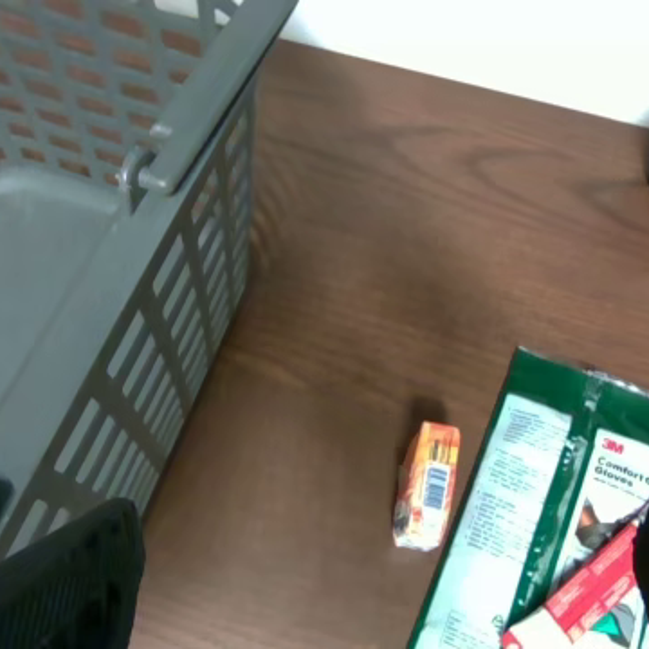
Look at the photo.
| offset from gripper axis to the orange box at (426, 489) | Right 2.7 centimeters / down 17.9 centimeters. |
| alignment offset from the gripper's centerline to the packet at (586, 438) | Right 14.7 centimeters / down 18.9 centimeters. |
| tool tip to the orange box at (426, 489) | 27.8 centimeters. |
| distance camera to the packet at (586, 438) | 42.4 centimeters. |
